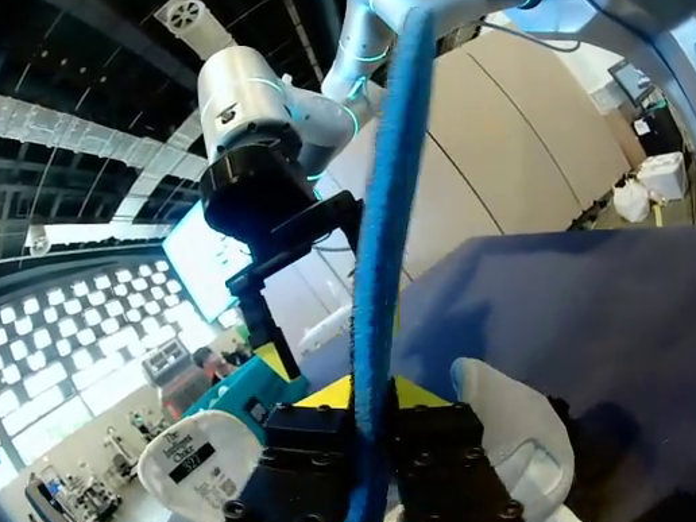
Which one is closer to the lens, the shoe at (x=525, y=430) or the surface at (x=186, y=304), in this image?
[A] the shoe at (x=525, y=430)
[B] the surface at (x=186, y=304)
A
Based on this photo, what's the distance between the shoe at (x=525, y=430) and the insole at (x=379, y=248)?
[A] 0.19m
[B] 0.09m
B
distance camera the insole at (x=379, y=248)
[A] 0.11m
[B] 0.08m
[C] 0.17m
B
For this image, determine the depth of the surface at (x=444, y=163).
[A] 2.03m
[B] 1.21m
A
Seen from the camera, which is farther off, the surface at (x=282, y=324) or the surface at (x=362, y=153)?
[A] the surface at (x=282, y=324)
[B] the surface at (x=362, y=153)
A
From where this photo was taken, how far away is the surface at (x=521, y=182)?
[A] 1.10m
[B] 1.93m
B
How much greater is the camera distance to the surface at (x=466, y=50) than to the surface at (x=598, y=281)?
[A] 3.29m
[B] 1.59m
B
